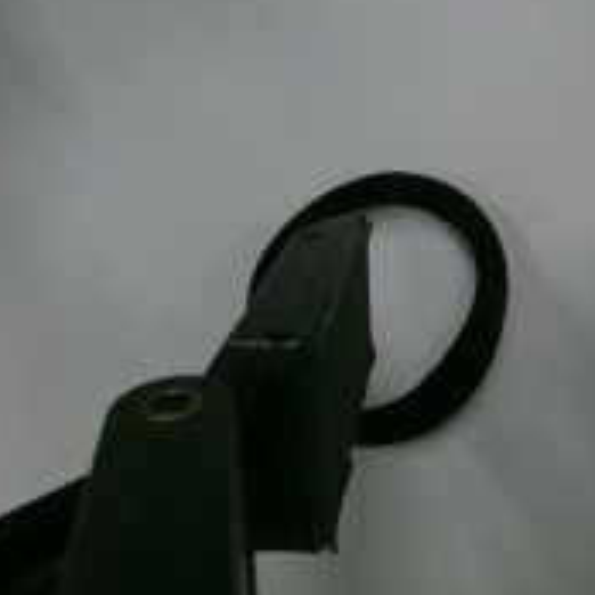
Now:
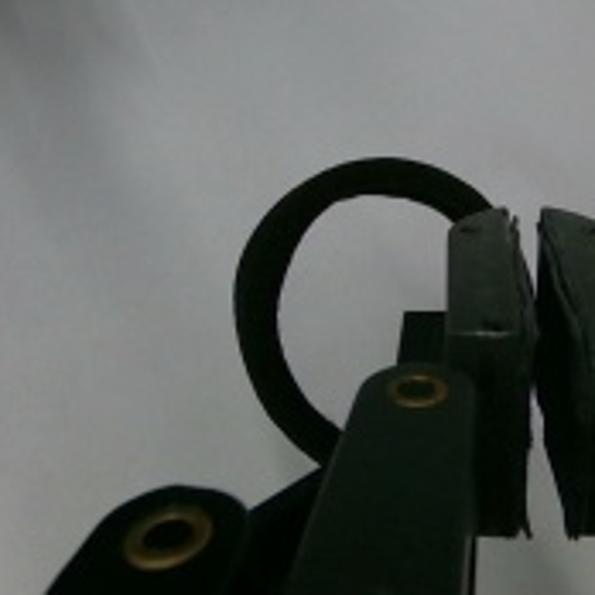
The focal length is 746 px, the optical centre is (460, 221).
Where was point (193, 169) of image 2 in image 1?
[128, 236]
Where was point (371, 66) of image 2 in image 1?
[347, 96]
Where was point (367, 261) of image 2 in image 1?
hidden
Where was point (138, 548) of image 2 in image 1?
on the gripper
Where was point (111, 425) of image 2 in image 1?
out of view
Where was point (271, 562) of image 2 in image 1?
on the gripper
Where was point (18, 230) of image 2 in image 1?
out of view
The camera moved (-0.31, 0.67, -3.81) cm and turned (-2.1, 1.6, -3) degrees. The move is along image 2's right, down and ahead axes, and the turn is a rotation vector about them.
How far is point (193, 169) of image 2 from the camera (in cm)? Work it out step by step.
Match in image 1: (128, 236)
Lens distortion: small
Without the rotation = (128, 236) rotated by (2.1, -1.6, 3) degrees = (103, 191)
Disparity in x = 103 - 193 = -90 px
Pixels from centre = 103 - 460 = -357 px
Depth = (focal length * move right - pixels from centre * move ahead) / disparity = (746 * (-0.31) - (-357) * (-3.81)) / (-90) = (-231.26 - 1360.17) / (-90) = -1591.43 / (-90) = 17.7 cm
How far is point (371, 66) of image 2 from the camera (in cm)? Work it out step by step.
Match in image 1: (347, 96)
Lens distortion: small
Without the rotation = (347, 96) rotated by (2.1, -1.6, 3) degrees = (332, 61)
Disparity in x = 332 - 371 = -39 px
Pixels from centre = 332 - 460 = -128 px
Depth = (focal length * move right - pixels from centre * move ahead) / disparity = (746 * (-0.31) - (-128) * (-3.81)) / (-39) = (-231.26 - 487.68) / (-39) = -718.94 / (-39) = 18.4 cm
